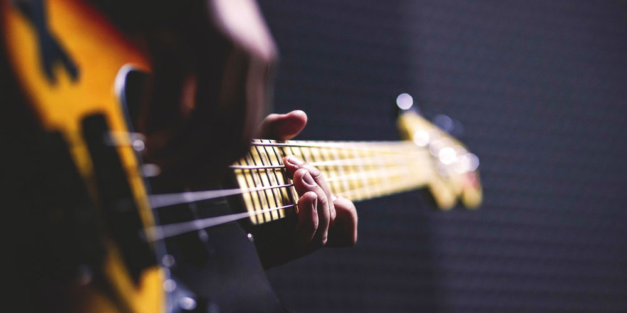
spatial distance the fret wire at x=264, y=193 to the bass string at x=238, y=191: 3.5 cm
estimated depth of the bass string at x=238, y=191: 53.5 cm
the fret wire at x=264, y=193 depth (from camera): 56.5 cm
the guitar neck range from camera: 69.8 cm
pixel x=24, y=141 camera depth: 38.4 cm
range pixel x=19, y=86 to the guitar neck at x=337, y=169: 36.8 cm
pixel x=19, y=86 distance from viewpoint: 38.2 cm
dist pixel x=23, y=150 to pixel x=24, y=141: 0.5 cm
